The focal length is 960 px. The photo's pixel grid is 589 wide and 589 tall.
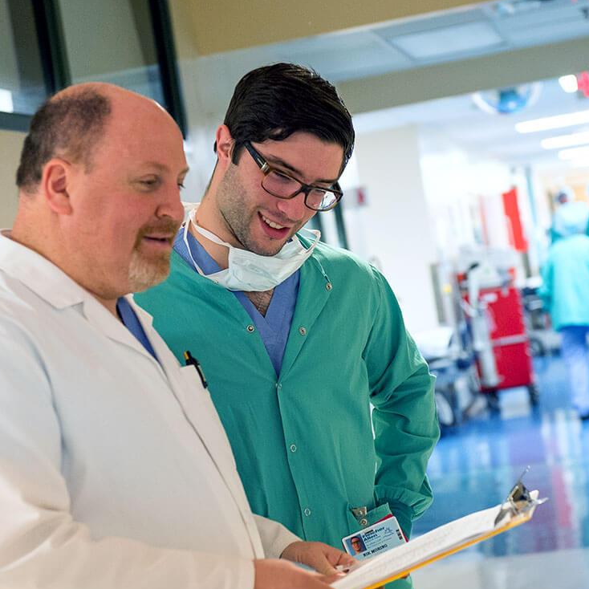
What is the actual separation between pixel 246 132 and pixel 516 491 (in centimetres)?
90

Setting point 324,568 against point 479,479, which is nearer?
point 324,568

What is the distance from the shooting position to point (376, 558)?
1298 mm

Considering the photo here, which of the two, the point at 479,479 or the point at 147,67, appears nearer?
the point at 147,67

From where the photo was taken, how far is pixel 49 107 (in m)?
1.27

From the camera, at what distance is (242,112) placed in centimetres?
185

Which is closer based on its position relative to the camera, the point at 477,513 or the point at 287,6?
the point at 477,513

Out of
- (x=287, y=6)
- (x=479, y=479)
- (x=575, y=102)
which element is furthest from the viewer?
(x=575, y=102)

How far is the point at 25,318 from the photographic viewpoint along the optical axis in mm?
1167

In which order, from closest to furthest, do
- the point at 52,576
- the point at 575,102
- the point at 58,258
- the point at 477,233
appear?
1. the point at 52,576
2. the point at 58,258
3. the point at 575,102
4. the point at 477,233

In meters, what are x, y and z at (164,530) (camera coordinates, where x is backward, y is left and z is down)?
(-1.23, 0.17, 0.30)

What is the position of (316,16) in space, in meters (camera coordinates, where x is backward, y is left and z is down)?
(-4.55, -0.10, -1.31)

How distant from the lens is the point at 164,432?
1249 mm

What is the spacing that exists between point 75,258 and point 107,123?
0.18 meters

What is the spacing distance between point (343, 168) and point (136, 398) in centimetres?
84

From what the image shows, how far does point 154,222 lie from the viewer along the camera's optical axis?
129cm

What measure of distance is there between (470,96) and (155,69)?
5792 mm

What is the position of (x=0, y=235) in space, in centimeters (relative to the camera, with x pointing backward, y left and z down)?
(-127, 39, -8)

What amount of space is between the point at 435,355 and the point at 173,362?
6.70m

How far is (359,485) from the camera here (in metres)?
1.87

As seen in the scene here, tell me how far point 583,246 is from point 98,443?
750 centimetres

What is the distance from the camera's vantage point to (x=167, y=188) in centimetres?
129

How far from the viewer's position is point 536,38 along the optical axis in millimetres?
6486
